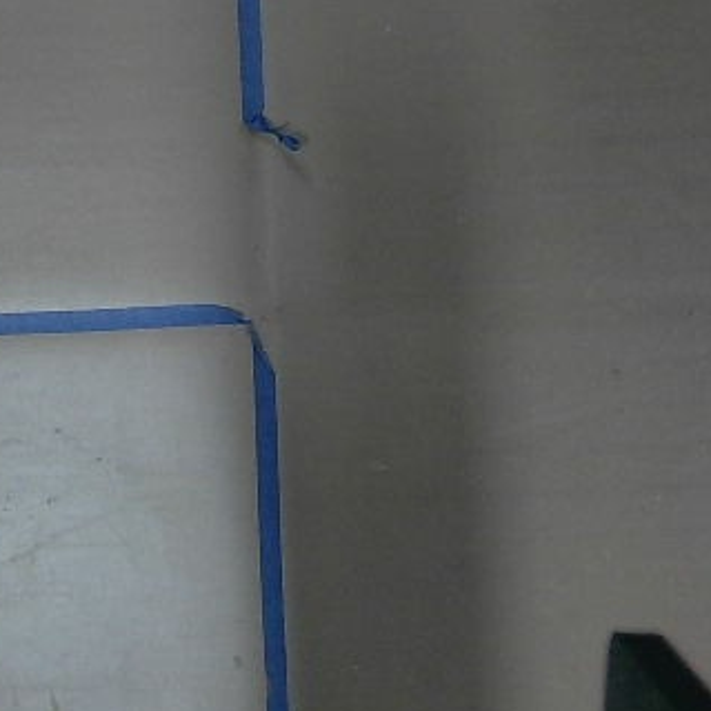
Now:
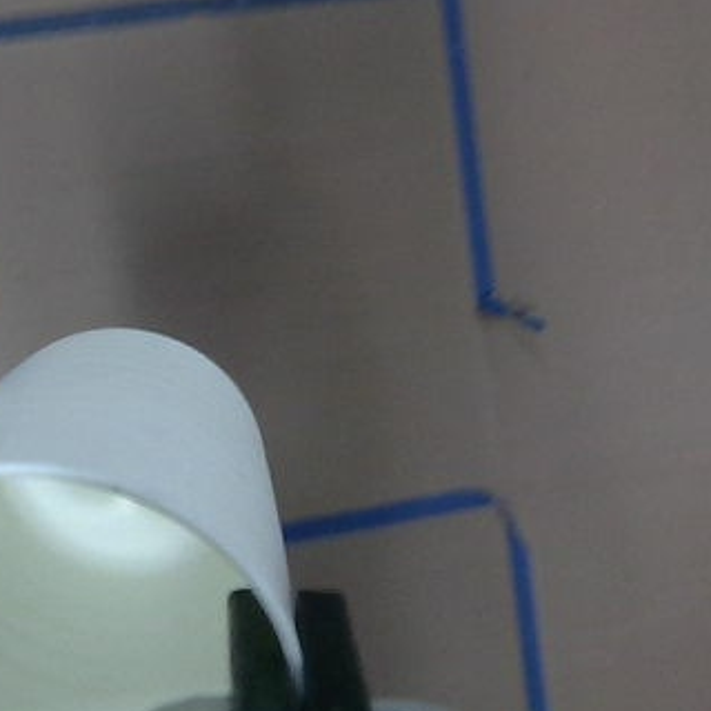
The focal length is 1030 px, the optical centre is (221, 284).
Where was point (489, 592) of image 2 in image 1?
[224, 411]
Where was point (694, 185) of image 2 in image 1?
[495, 12]
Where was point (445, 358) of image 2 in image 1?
[201, 171]
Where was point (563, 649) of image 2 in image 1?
[295, 477]
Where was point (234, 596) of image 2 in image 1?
on the gripper
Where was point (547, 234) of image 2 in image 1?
[325, 51]
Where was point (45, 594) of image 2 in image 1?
out of view
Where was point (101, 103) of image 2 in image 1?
out of view
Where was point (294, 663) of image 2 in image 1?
on the gripper
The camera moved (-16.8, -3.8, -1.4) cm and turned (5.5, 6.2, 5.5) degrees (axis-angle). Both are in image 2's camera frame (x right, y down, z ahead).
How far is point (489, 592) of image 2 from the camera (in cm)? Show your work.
Same point in image 1: (224, 411)
Lens distortion: small
Corrected for the turn = (224, 411) rotated by (-5.5, -6.2, -5.5) degrees = (129, 518)
Disparity in x = 129 − 489 = -360 px
Pixels from centre = 129 − 221 = -92 px
Depth = (focal length × move right − pixels from centre × move ahead) ÷ disparity = (1030 × (-16.8) − (-92) × (-1.4)) ÷ (-360) = (-17304 − 128.8) ÷ (-360) = -17432.8 ÷ (-360) = 48.4 cm
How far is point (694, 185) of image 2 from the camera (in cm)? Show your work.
Same point in image 1: (495, 12)
Lens distortion: small
Corrected for the turn = (495, 12) rotated by (-5.5, -6.2, -5.5) degrees = (353, 101)
Disparity in x = 353 − 694 = -341 px
Pixels from centre = 353 − 221 = 132 px
Depth = (focal length × move right − pixels from centre × move ahead) ÷ disparity = (1030 × (-16.8) − 132 × (-1.4)) ÷ (-341) = (-17304 − (-184.8)) ÷ (-341) = -17119.2 ÷ (-341) = 50.2 cm
